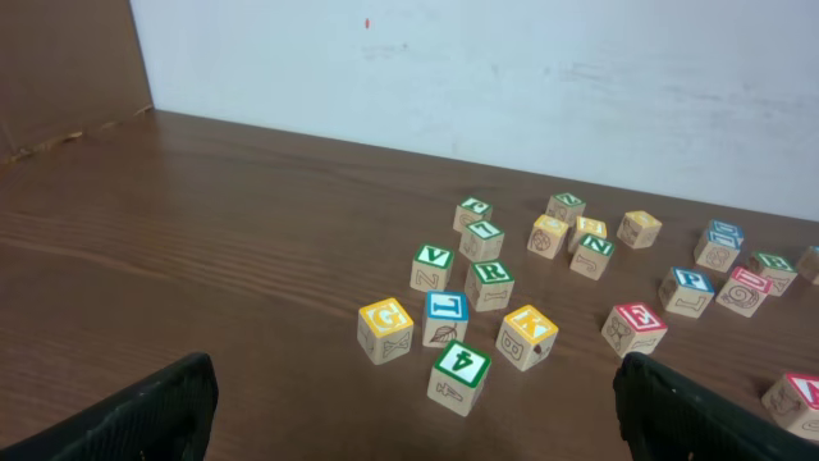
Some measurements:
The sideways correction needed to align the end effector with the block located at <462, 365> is 1.3 inches right.
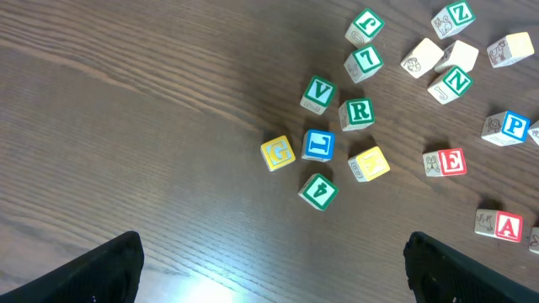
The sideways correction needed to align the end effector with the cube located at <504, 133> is 10.8 inches right.
